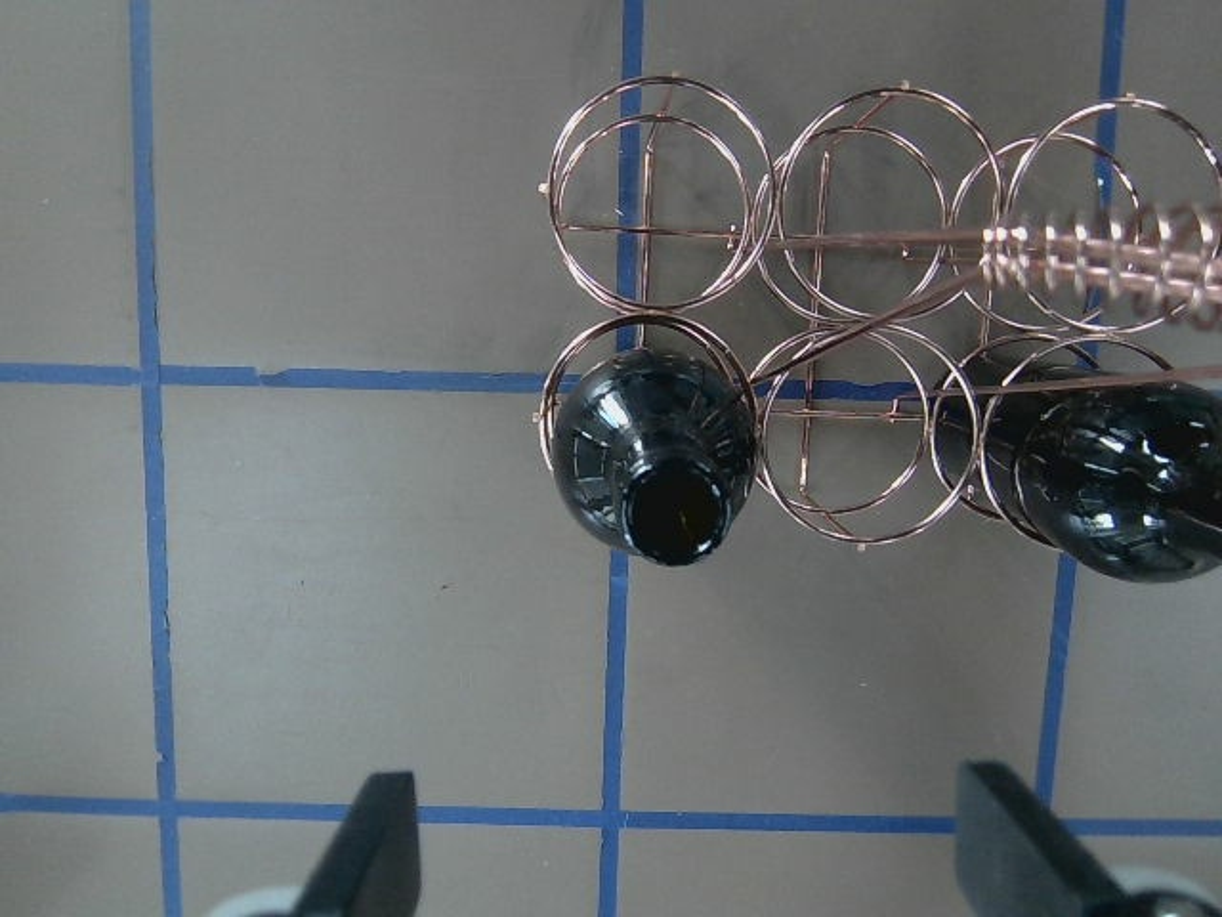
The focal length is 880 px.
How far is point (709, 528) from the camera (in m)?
0.204
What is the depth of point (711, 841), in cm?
48.8
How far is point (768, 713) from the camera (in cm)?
47.8
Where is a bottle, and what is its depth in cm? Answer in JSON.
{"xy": [673, 453], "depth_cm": 20.7}
